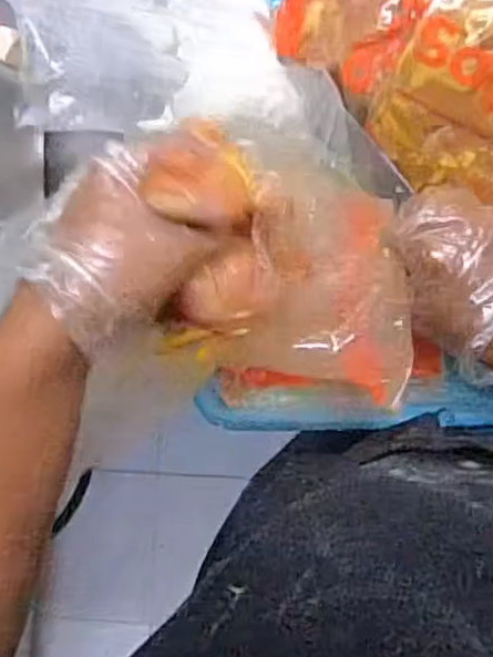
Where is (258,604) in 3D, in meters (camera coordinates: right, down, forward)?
(0.007, 0.110, 0.292)

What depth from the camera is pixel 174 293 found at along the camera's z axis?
15.68 inches

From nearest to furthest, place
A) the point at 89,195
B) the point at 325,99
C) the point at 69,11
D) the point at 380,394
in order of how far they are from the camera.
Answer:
the point at 89,195 → the point at 380,394 → the point at 69,11 → the point at 325,99

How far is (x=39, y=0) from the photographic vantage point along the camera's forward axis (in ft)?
1.57

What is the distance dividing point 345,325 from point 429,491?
0.11m

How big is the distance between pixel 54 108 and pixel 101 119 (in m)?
0.03

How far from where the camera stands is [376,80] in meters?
0.52

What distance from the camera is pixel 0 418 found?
1.239ft

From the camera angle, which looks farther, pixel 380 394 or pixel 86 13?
pixel 86 13

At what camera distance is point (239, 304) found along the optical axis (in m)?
0.40

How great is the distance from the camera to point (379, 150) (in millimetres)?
532

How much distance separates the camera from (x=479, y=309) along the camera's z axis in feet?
1.39

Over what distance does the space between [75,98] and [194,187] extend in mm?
173

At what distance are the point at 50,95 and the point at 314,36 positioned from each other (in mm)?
205

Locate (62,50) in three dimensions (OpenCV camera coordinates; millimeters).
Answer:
(-120, -188, 494)

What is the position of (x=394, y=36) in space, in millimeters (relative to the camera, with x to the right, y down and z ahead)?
(110, -216, 503)

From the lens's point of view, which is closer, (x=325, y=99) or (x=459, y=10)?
(x=459, y=10)

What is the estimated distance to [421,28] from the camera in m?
0.48

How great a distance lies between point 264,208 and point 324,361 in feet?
0.34

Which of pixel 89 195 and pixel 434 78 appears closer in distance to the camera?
pixel 89 195

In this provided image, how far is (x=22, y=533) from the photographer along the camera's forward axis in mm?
392

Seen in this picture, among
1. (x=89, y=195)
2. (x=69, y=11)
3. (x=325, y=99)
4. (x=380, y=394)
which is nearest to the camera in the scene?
(x=89, y=195)

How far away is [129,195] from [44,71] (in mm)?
165
